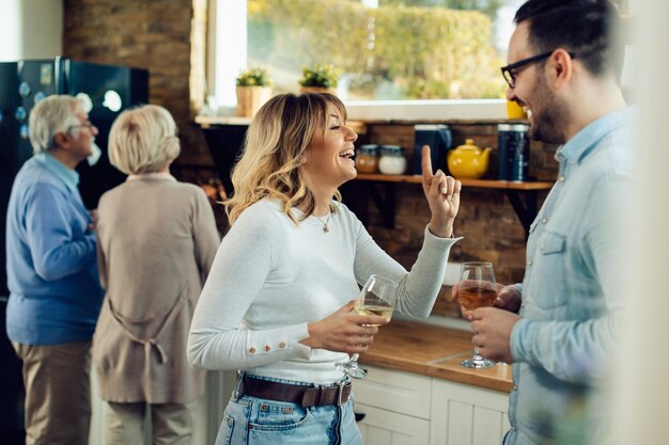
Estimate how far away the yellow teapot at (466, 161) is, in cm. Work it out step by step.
Endpoints: (447, 159), (489, 159)
Actual size ≈ 15.4 cm
Size in the image = 489 - 447 = 42 px
Focal length ≈ 820 px
Distance from the camera = focal length * actual size / size in the image = 820 * 15.4 / 42 = 300.7 cm
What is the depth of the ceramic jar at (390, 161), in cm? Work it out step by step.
Endpoints: (392, 144), (392, 175)
Actual size ≈ 11.9 cm
Size in the image = 175 - 144 = 31 px
Distance from the camera = focal length * actual size / size in the image = 820 * 11.9 / 31 = 314.8 cm
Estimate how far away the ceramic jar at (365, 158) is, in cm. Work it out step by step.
Endpoints: (367, 144), (367, 173)
Actual size ≈ 11.6 cm
Size in the image = 173 - 144 = 29 px
Distance from the camera = focal length * actual size / size in the image = 820 * 11.6 / 29 = 328.0 cm
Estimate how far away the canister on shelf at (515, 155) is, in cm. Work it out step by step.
Endpoints: (514, 123), (513, 181)
Actual size ≈ 20.3 cm
Size in the image = sqrt((514 - 513)^2 + (181 - 123)^2) = 58 px
Distance from the camera = focal length * actual size / size in the image = 820 * 20.3 / 58 = 287.0 cm
